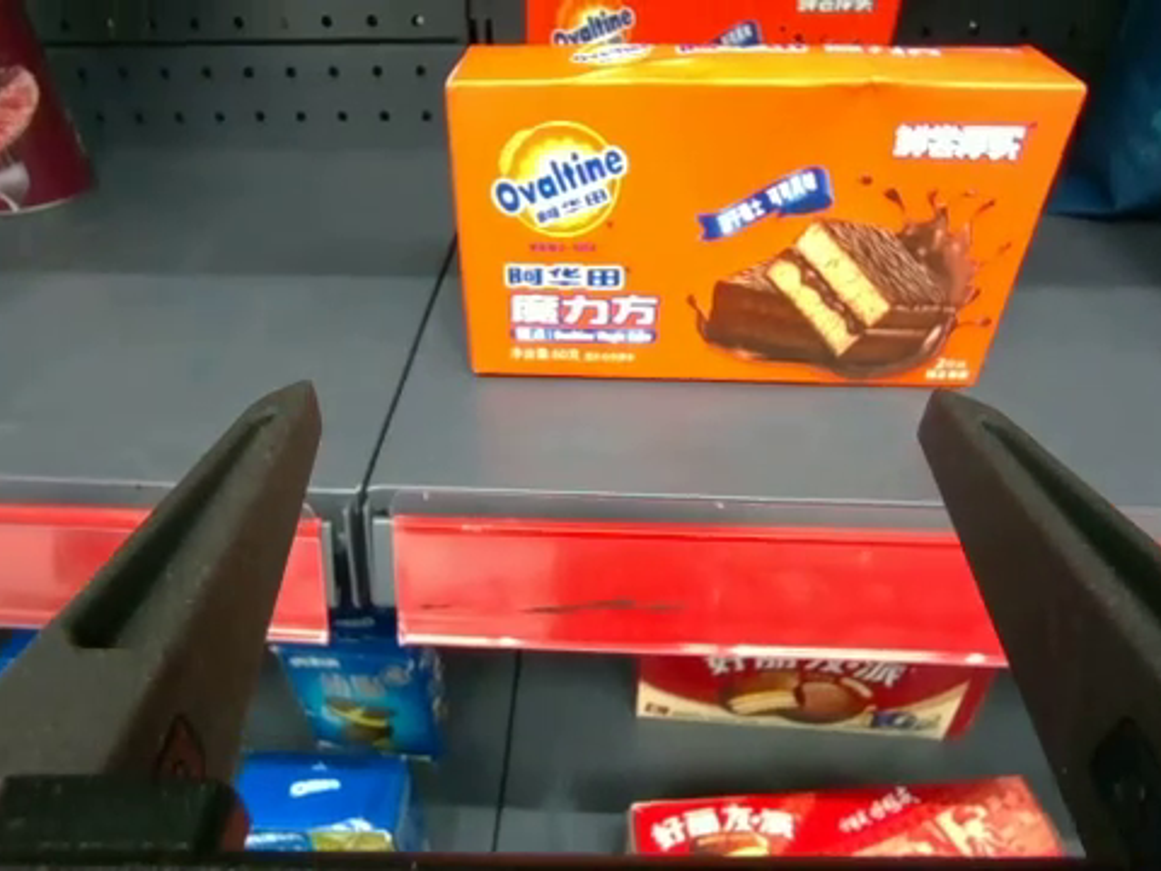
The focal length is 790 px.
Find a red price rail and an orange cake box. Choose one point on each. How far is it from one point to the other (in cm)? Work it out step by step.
Red price rail: at (613, 516), depth: about 23.7 cm
Orange cake box: at (748, 214), depth: about 24.1 cm
Difference across the image: about 10.1 cm
Depth difference = 24.1 - 23.7 = 0.4 cm
Straight-line distance = sqrt(difference across the image^2 + depth difference^2) = sqrt(10.1^2 + 0.4^2) = 10.1 cm
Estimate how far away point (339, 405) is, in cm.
27.6
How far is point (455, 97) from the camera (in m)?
0.22
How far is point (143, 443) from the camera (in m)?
0.26
